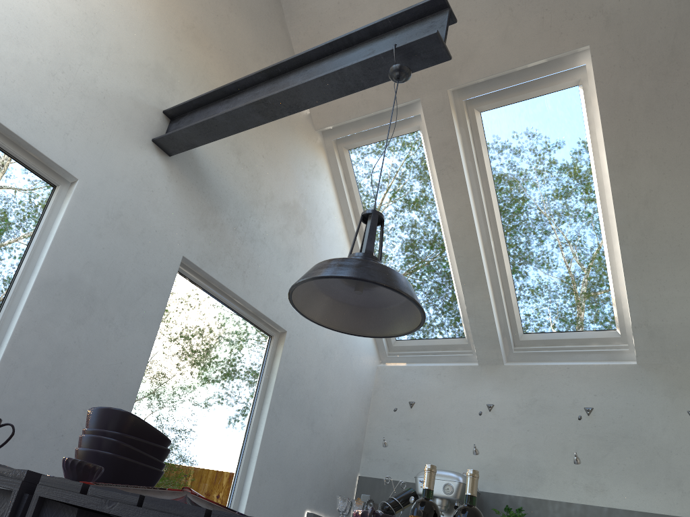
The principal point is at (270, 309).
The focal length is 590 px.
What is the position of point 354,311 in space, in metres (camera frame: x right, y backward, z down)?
(0.28, -2.02, 0.01)

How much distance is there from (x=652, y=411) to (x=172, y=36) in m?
3.47

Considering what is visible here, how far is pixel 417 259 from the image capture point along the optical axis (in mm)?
4392

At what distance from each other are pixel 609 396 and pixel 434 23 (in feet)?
8.46

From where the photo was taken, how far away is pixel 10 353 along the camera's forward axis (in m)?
2.41

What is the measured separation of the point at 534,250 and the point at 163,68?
2.58 m

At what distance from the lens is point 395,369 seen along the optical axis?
462 centimetres

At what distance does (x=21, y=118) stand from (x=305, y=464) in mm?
2629

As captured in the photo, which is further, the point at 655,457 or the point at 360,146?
the point at 360,146

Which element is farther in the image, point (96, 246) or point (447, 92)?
point (447, 92)

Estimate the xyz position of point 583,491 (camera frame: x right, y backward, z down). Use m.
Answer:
(1.82, -3.48, 1.08)

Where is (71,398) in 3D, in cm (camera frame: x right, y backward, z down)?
(-89, -260, 40)

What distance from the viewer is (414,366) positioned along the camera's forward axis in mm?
4530

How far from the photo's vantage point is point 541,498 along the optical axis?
3.59m

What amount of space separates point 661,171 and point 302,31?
2.39m

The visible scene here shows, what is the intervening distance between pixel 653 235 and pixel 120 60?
120 inches

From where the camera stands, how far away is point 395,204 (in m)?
4.33

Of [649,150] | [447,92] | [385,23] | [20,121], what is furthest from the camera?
[447,92]

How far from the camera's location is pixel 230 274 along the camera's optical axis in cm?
347

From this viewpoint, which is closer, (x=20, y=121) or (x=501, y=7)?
(x=20, y=121)

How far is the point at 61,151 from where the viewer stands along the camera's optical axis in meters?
2.66

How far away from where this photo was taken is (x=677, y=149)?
3112 millimetres

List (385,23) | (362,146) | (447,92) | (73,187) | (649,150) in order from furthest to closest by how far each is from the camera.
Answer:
(362,146) > (447,92) > (649,150) > (73,187) > (385,23)
